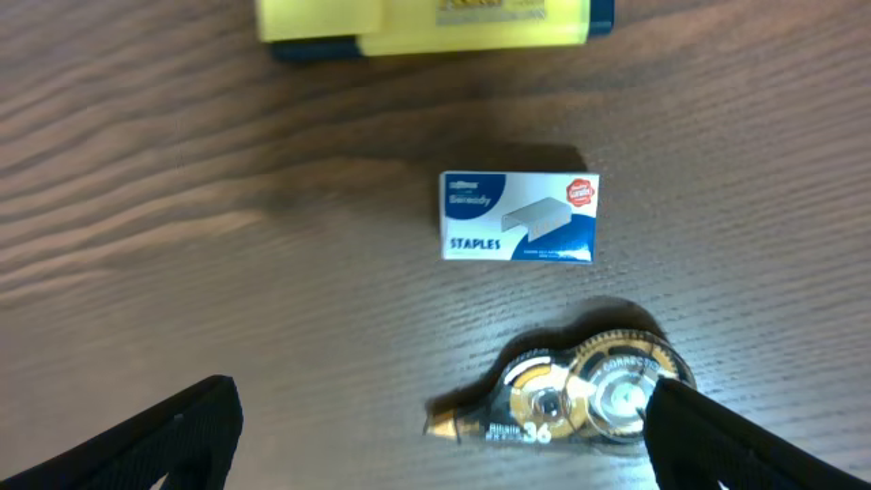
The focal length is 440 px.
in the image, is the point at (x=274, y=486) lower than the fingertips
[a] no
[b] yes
b
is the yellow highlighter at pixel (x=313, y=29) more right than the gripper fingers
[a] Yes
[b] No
b
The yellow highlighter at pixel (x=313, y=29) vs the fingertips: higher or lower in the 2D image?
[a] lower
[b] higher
b
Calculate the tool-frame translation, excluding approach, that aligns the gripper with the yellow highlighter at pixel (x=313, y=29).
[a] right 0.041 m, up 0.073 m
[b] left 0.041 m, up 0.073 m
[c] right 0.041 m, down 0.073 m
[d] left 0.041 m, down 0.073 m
b
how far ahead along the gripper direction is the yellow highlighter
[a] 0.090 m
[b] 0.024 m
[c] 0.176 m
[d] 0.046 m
a
